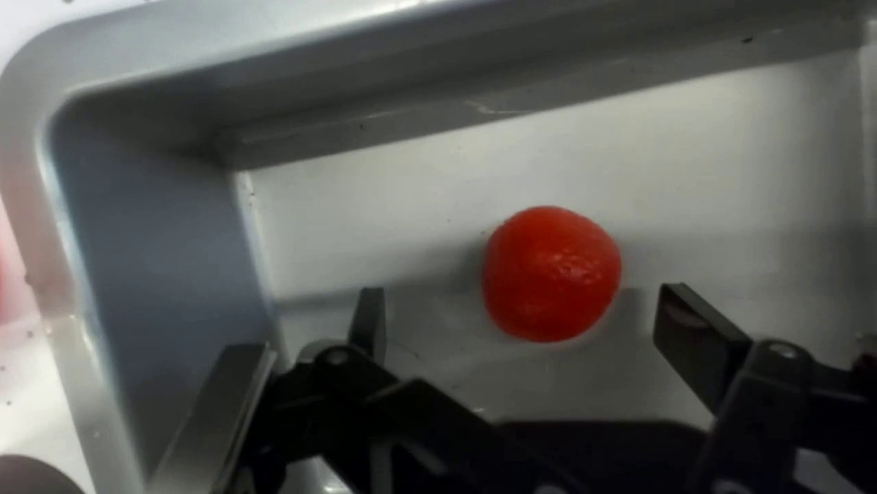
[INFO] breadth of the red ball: 2 inches
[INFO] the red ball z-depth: 6 inches
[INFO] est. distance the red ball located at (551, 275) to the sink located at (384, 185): 3 inches
